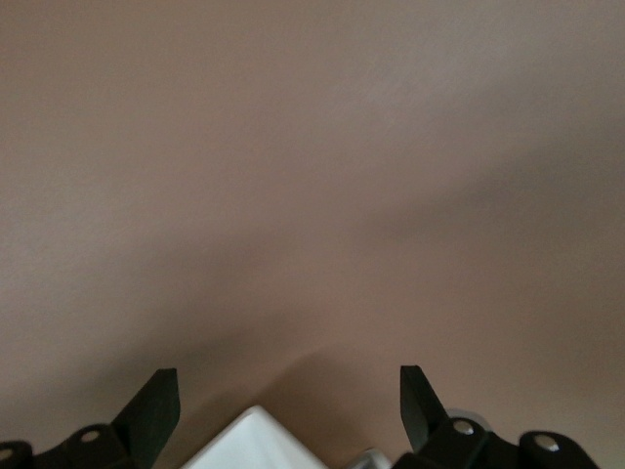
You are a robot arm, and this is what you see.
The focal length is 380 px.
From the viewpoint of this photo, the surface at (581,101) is 0.353m away.
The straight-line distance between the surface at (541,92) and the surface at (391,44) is 0.149m.
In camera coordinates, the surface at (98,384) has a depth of 0.371m.
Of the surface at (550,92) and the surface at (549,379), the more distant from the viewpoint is the surface at (549,379).
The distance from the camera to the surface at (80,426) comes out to 0.377m.
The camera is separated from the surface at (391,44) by 0.335m.
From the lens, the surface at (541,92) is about 0.350m away.
